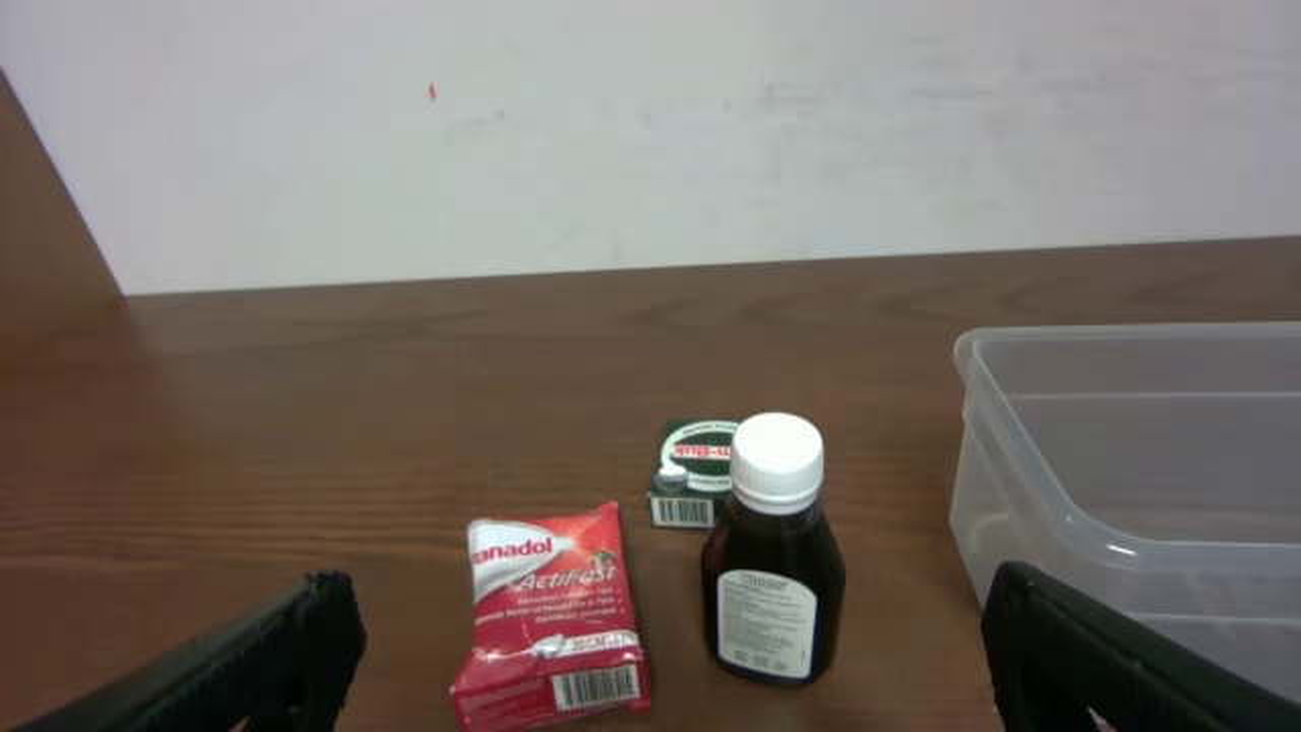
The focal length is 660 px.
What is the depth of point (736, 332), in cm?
50.5
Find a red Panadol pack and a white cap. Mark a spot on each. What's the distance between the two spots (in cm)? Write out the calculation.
Red Panadol pack: at (553, 669), depth: about 23.7 cm
White cap: at (779, 440), depth: about 21.4 cm
Difference across the image: about 11.5 cm
Depth difference = 23.7 - 21.4 = 2.3 cm
Straight-line distance = sqrt(difference across the image^2 + depth difference^2) = sqrt(11.5^2 + 2.3^2) = 11.7 cm
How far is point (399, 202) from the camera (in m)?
0.594
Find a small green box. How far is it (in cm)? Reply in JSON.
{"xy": [688, 491], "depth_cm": 32.5}
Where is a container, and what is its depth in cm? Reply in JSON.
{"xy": [1127, 486], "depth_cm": 32.3}
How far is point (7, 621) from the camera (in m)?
0.310
